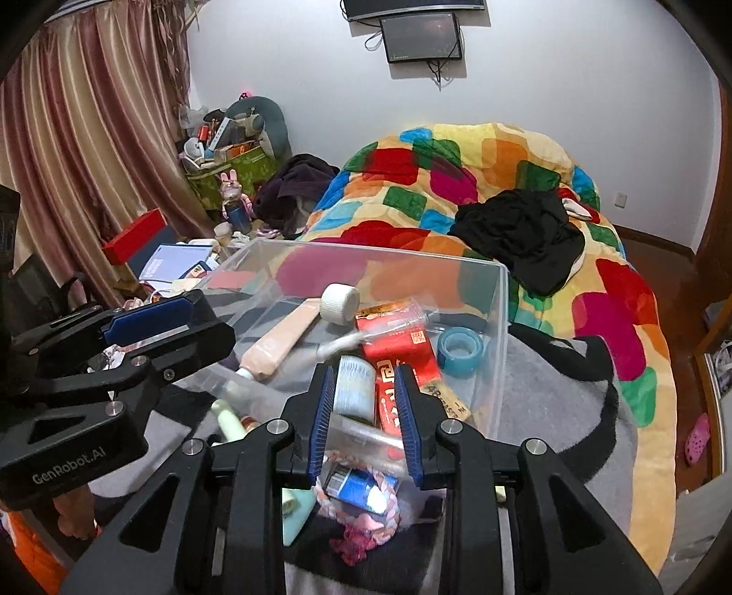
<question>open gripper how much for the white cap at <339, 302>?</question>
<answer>It measures about 0.035 m.</answer>
